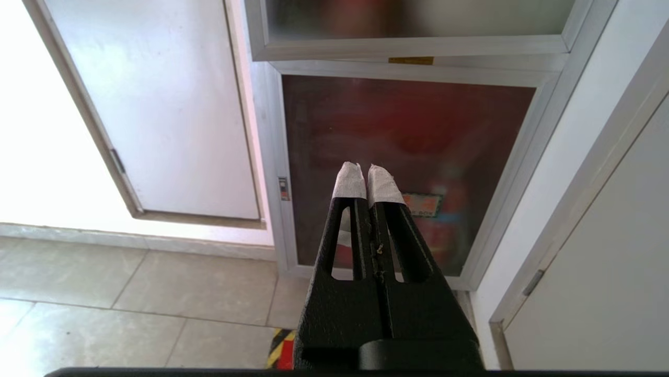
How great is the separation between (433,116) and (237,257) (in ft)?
3.455

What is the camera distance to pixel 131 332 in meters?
1.218

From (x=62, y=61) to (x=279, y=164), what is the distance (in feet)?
2.460

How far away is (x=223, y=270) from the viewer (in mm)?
1425

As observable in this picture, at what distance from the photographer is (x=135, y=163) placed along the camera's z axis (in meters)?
1.247

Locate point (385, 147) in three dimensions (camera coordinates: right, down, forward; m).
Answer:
(0.125, -0.107, 0.849)

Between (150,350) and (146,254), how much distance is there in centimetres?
44.9

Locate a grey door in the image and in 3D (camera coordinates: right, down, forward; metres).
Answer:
(616, 272), at (0.488, 0.141, 0.584)

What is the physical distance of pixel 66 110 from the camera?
3.582 ft

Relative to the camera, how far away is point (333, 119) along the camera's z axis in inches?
31.99

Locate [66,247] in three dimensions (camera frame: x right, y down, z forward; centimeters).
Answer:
(-119.3, 25.3, 149.0)

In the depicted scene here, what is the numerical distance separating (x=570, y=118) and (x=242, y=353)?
1.174 m

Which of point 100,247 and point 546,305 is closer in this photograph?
point 546,305

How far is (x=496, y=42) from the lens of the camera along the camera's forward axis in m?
0.667

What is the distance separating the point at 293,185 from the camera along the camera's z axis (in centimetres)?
96.0

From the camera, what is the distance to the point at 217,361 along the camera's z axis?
114.5cm

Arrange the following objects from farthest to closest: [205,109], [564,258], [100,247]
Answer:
[100,247]
[205,109]
[564,258]

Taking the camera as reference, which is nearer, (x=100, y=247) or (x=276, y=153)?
(x=276, y=153)
